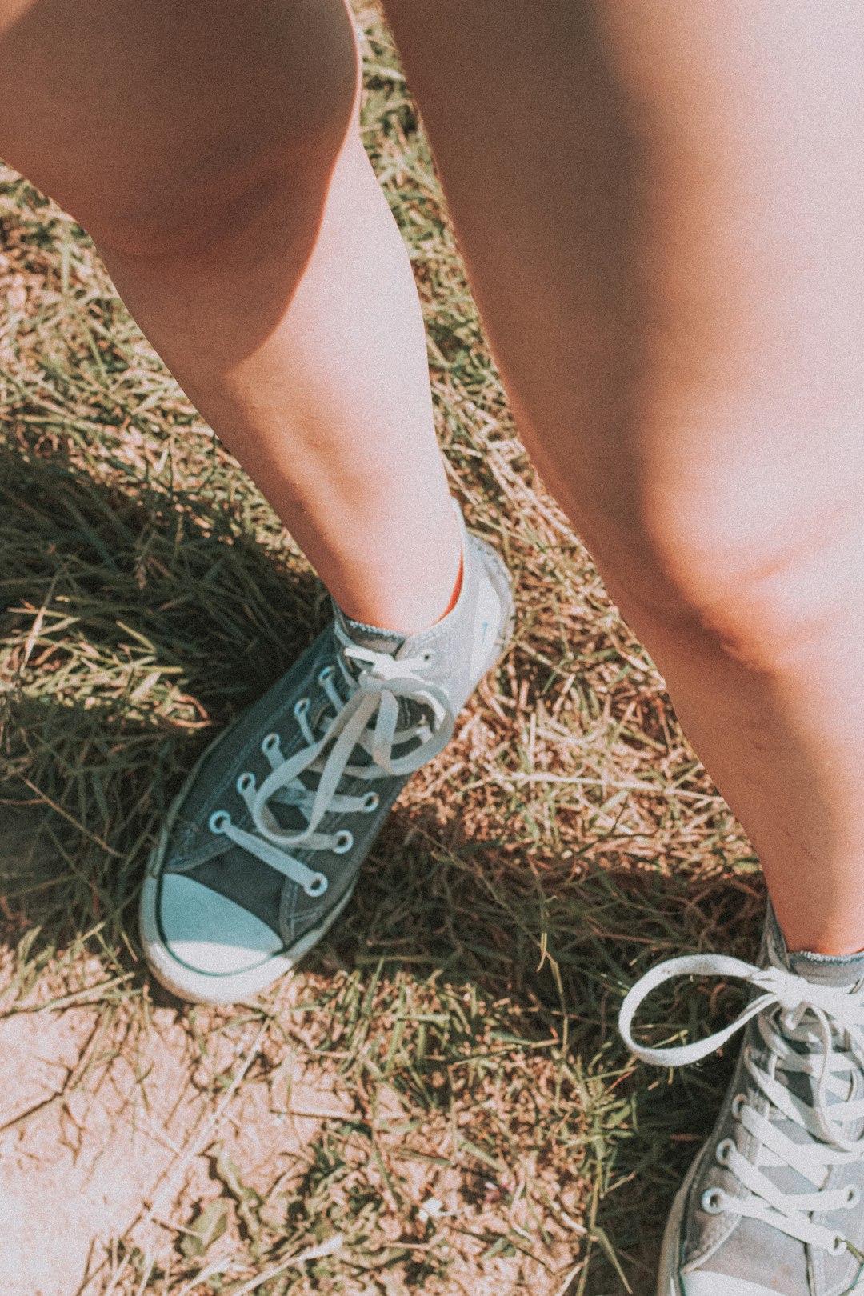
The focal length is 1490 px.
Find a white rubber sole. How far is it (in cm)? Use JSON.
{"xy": [286, 961], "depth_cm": 73.0}
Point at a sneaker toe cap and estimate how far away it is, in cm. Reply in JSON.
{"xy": [213, 930], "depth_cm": 72.5}
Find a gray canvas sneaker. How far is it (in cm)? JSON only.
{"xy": [307, 791], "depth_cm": 73.1}
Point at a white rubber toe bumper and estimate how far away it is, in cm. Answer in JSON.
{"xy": [214, 941], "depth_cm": 72.2}
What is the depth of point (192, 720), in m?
0.79
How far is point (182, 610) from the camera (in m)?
0.81
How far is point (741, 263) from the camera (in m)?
0.41
